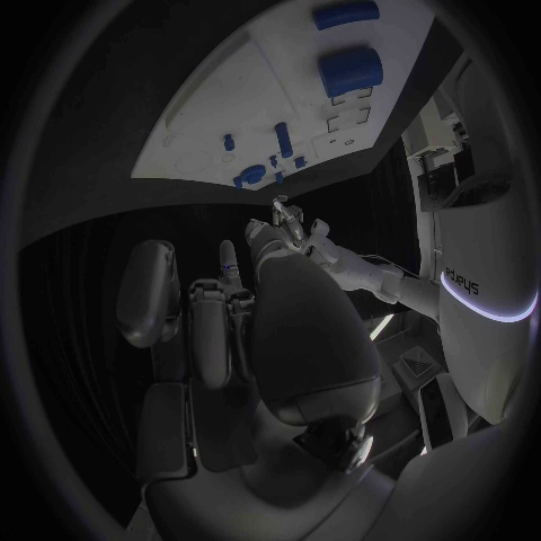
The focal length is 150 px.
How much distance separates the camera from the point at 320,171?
47.8 cm

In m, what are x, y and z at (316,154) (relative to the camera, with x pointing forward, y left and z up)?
(0.316, -0.119, 0.223)

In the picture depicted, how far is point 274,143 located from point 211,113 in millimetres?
153

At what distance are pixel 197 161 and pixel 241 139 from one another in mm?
88

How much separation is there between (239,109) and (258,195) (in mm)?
473

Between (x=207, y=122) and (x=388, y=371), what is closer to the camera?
(x=207, y=122)

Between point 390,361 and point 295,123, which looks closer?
point 295,123

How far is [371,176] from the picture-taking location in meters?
1.059

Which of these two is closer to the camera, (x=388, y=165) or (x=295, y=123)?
(x=295, y=123)

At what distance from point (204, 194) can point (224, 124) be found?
0.267 metres

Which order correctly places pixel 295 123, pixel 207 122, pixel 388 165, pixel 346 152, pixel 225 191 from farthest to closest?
pixel 388 165 → pixel 225 191 → pixel 346 152 → pixel 295 123 → pixel 207 122

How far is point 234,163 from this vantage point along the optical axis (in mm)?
271

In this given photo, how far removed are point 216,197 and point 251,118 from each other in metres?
0.329

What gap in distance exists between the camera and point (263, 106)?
0.131 meters

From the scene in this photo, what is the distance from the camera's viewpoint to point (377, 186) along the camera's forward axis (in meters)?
1.070

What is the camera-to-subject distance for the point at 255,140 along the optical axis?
0.192m

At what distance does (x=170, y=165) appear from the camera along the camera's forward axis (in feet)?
0.615

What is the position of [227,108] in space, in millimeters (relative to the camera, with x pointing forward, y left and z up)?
(118, 41, 133)

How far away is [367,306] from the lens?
4.129 feet

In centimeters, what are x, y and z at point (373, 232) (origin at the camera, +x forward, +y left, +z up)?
(113.5, -94.7, 26.4)

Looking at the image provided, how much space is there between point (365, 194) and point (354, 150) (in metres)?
1.046

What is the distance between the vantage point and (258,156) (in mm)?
271

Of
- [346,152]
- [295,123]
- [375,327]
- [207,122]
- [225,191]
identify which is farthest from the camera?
[375,327]
